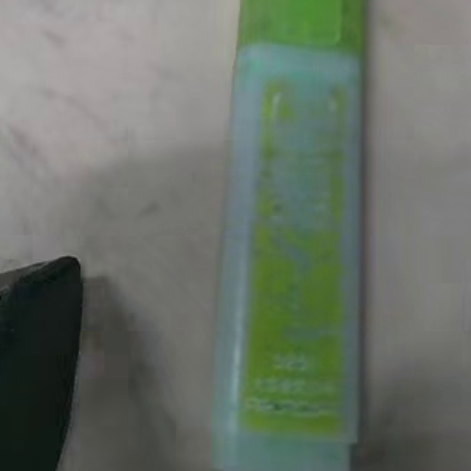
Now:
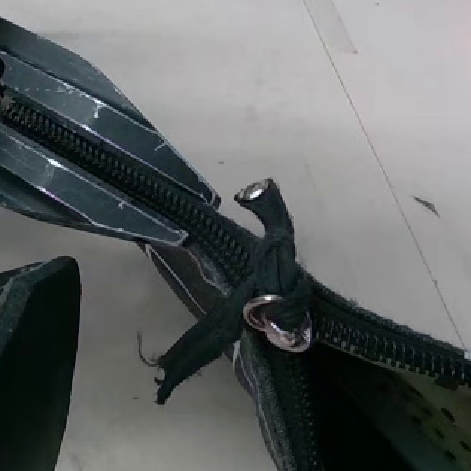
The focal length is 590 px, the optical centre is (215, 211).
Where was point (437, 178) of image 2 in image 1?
out of view
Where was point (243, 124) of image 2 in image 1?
out of view
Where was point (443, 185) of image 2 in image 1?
out of view
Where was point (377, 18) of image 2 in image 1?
out of view
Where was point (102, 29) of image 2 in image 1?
out of view
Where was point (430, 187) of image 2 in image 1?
out of view
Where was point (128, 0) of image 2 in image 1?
out of view
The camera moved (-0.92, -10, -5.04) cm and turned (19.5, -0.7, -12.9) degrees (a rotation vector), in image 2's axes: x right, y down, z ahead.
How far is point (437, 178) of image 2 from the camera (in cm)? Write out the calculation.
In image 1: out of view, so can't triangulate
Depth by eye ≈ 29.7 cm
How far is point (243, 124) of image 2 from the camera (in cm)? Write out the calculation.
In image 1: out of view, so can't triangulate
Depth by eye ≈ 29.1 cm
